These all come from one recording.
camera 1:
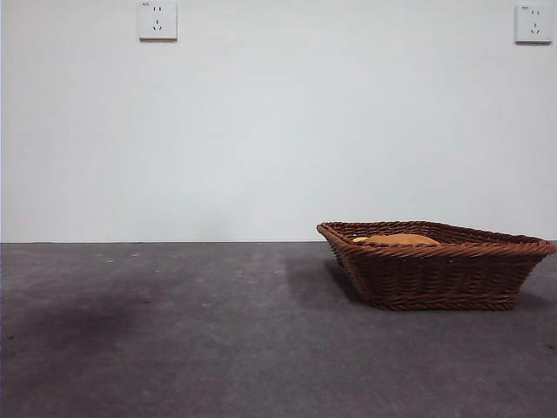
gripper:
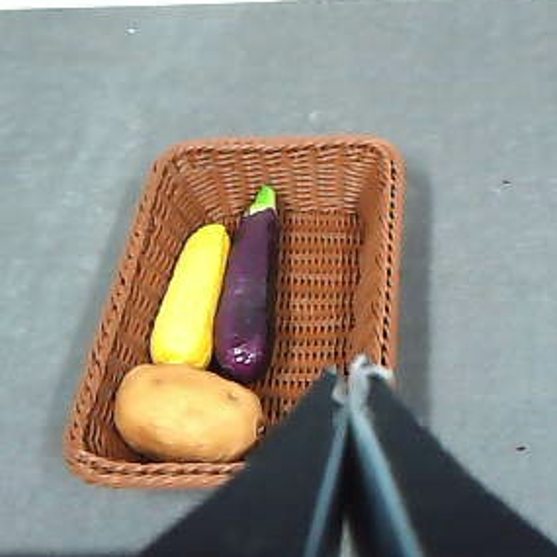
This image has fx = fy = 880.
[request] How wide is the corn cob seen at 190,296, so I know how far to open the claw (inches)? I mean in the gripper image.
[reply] 1.4
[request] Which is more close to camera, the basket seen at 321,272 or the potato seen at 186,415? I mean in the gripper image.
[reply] potato
